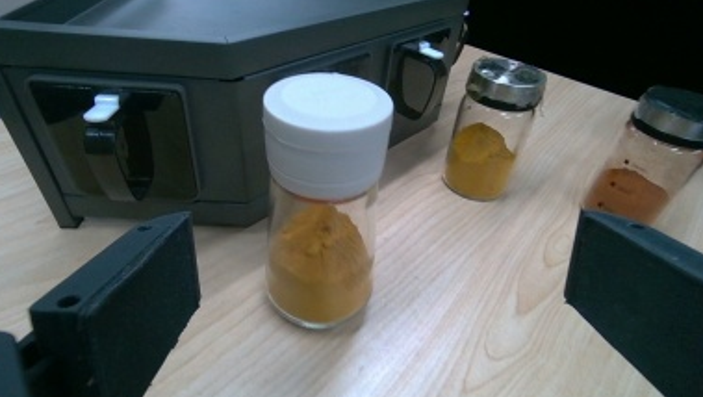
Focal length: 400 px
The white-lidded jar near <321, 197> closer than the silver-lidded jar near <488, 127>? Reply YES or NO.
YES.

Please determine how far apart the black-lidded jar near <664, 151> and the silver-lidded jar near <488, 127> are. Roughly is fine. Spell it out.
Twelve centimetres.

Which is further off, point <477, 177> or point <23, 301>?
Point <477, 177>.

